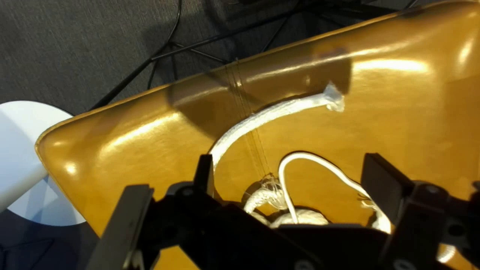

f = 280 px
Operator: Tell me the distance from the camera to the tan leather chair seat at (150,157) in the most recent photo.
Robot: 295 mm
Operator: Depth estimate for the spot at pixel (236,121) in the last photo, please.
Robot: 280 mm
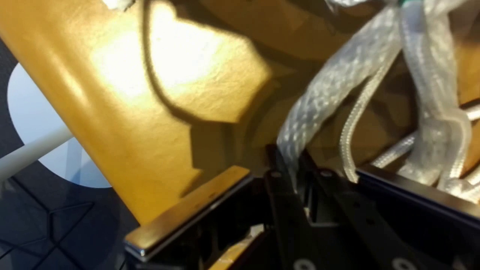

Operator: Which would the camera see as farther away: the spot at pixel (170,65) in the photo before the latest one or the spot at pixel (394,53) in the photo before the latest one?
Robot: the spot at pixel (170,65) in the photo before the latest one
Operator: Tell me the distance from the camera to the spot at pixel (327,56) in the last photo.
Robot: 140 mm
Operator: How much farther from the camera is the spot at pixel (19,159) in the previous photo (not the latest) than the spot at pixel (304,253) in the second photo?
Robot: 1045 mm
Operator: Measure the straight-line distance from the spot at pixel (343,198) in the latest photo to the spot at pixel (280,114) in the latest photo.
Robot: 67 mm
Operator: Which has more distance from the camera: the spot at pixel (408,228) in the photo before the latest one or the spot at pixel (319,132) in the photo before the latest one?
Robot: the spot at pixel (319,132) in the photo before the latest one
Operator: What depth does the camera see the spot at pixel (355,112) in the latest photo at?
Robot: 148 mm
